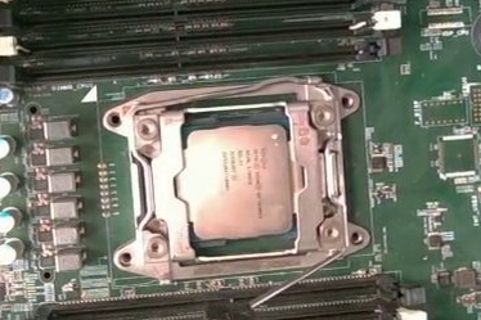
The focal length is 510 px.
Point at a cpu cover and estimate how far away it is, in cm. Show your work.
Pixel: (157, 193)
Endpoints: (132, 187), (342, 171)
Span in the image = √((342 − 132)² + (187 − 171)²) = 211 px
Real span ≈ 8.3 cm
Depth = focal length × real span / span in the image = 510 × 8.3 / 211 = 20.1 cm
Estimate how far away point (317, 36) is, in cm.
20.3
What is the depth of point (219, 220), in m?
0.197
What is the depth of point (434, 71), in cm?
20.9
